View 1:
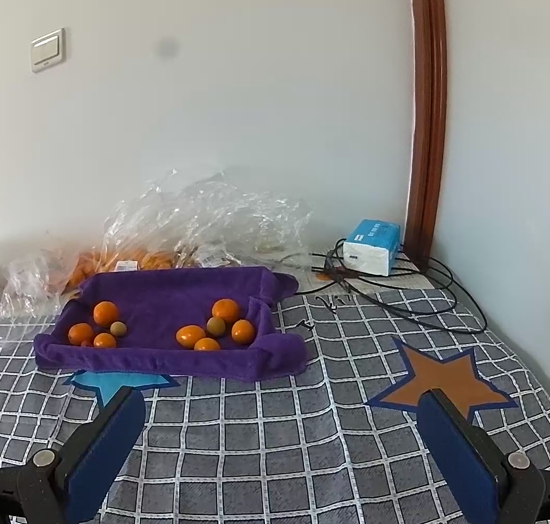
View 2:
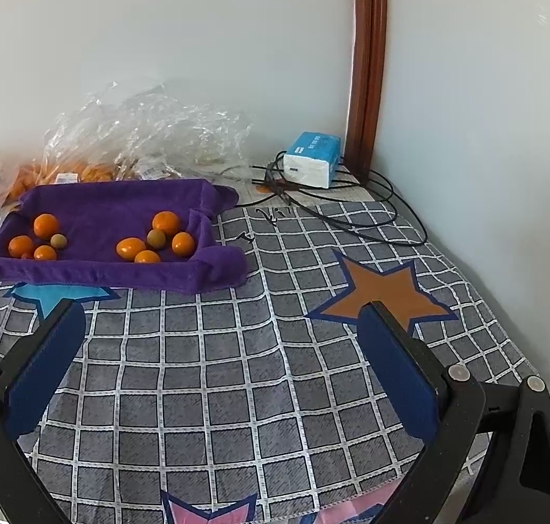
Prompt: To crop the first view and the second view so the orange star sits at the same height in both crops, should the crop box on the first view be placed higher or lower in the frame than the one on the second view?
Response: Lower.

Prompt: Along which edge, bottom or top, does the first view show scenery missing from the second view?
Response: Top.

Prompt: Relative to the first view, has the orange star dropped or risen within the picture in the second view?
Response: Risen.

